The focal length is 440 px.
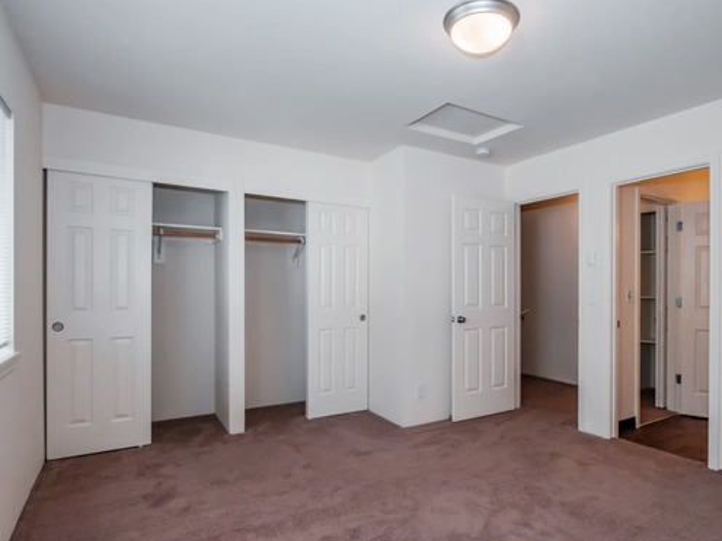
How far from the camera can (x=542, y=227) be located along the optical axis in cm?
588

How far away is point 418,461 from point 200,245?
257cm

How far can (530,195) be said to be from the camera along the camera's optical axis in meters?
4.13

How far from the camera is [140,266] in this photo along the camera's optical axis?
320cm

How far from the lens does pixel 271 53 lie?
231 centimetres

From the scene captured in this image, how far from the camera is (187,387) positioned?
385 cm

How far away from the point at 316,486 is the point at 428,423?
4.73ft

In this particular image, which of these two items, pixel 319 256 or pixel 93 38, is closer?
pixel 93 38

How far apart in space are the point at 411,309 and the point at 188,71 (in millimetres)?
2370

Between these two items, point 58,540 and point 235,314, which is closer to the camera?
point 58,540

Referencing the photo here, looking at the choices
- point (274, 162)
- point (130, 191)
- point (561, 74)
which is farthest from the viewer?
point (274, 162)

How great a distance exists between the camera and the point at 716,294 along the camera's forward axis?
2833 mm

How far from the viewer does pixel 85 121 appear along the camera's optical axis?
3.05 metres

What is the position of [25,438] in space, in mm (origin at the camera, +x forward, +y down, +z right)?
(2328, 911, -1816)

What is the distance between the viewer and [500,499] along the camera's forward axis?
241cm

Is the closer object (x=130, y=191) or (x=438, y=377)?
(x=130, y=191)

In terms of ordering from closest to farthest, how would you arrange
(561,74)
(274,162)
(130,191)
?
(561,74), (130,191), (274,162)

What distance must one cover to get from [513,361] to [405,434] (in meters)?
1.42

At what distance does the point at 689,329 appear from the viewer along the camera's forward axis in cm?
412

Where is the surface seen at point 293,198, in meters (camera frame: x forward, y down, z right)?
(3.85, -0.63, -0.60)

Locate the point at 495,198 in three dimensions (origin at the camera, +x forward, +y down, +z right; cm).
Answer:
(427, -69, 130)

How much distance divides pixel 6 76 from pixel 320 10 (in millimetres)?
1495

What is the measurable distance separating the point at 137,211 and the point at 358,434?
240 cm
